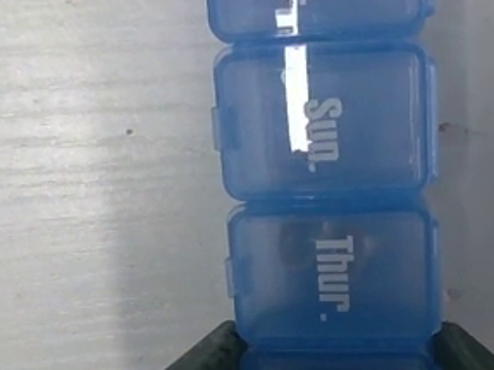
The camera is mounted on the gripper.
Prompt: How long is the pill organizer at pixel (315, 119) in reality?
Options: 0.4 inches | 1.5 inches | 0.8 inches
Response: 1.5 inches

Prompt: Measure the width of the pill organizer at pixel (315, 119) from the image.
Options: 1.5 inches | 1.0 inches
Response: 1.0 inches

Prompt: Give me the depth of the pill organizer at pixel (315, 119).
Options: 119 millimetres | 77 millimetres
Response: 119 millimetres

